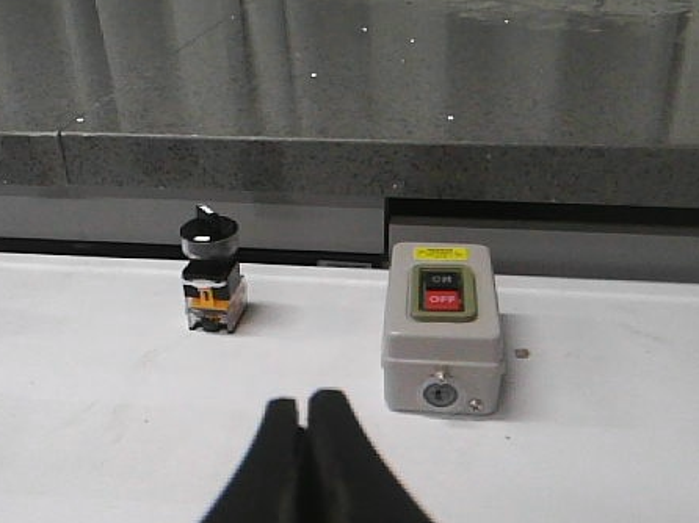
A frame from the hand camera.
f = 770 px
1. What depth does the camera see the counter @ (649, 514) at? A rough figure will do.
~343mm
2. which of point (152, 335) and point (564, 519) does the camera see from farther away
point (152, 335)
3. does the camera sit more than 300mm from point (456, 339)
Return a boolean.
true
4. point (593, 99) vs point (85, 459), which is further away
point (593, 99)
